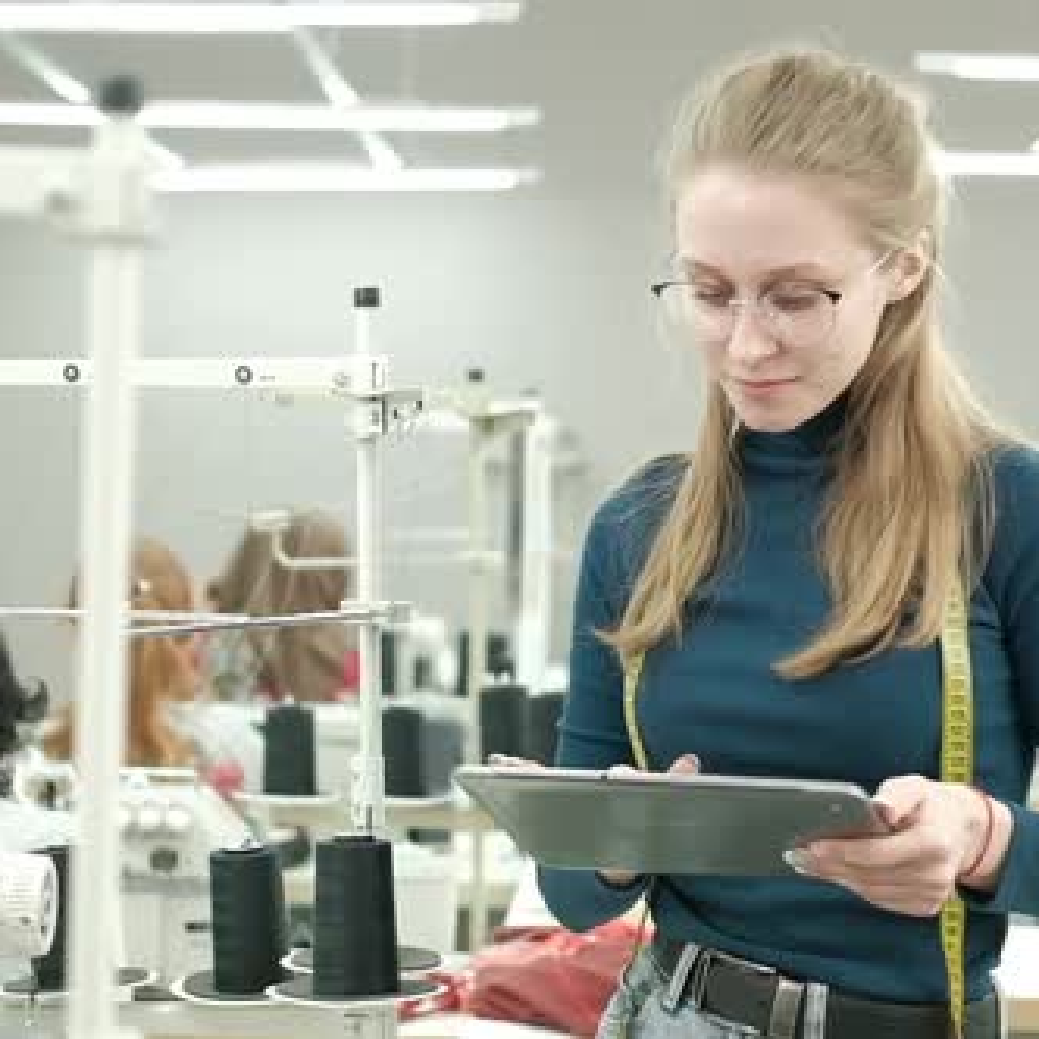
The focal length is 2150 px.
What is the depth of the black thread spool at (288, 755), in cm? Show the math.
Edge pixels: (286, 704), (289, 796)
Real span ~ 14.2 cm
Span in the image = sqrt((289 - 286)**2 + (796 - 704)**2) = 92 px
Depth = focal length * real span / span in the image = 2150 * 14.2 / 92 = 331.8 cm
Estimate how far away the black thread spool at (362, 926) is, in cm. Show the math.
Edge pixels: (352, 834), (356, 999)
Real span ~ 13.6 cm
Span in the image = sqrt((356 - 352)**2 + (999 - 834)**2) = 165 px
Depth = focal length * real span / span in the image = 2150 * 13.6 / 165 = 177.2 cm
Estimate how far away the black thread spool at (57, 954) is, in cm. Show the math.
Edge pixels: (55, 845), (48, 991)
Real span ~ 12.1 cm
Span in the image = sqrt((55 - 48)**2 + (991 - 845)**2) = 146 px
Depth = focal length * real span / span in the image = 2150 * 12.1 / 146 = 178.2 cm
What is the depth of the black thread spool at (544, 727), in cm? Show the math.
Edge pixels: (548, 690), (540, 763)
Real span ~ 11.1 cm
Span in the image = sqrt((548 - 540)**2 + (763 - 690)**2) = 73 px
Depth = focal length * real span / span in the image = 2150 * 11.1 / 73 = 326.9 cm
